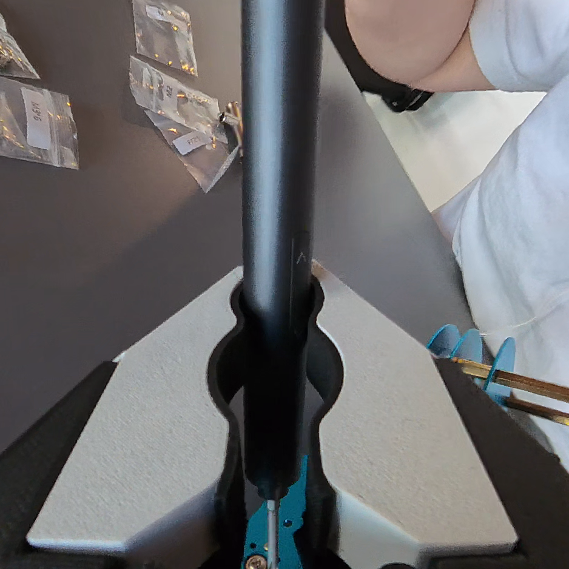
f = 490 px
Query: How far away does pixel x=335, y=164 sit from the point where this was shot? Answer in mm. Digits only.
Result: 391
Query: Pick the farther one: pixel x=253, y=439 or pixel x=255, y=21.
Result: pixel x=253, y=439
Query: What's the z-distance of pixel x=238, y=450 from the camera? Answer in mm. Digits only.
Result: 78
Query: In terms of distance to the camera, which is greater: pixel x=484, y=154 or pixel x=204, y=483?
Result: pixel x=484, y=154
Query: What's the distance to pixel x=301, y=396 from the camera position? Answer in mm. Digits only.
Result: 120
